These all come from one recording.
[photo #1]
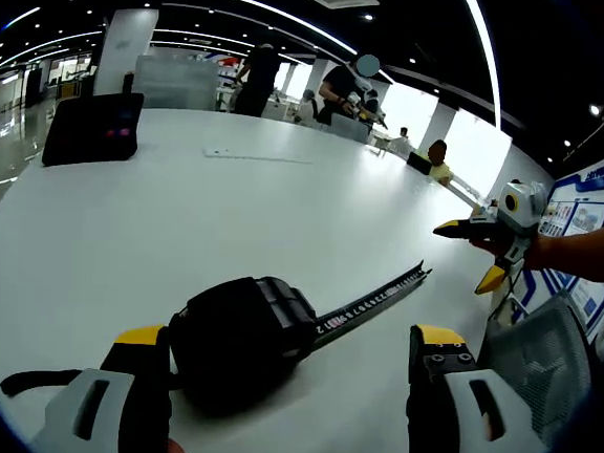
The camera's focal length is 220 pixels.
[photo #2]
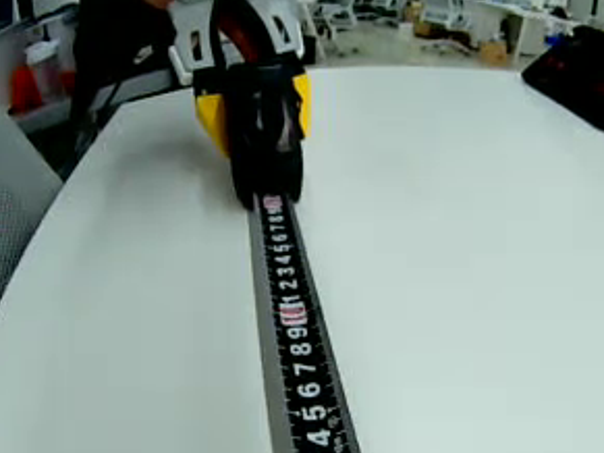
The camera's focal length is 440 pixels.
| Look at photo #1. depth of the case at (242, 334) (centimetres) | 8.6 |
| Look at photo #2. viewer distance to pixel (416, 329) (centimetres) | 18.3 |
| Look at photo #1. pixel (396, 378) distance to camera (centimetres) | 16.3 |
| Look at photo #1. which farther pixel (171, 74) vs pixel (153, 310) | pixel (171, 74) |
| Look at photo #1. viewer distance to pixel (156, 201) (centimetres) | 25.8 |
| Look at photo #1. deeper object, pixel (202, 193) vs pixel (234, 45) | pixel (234, 45) |
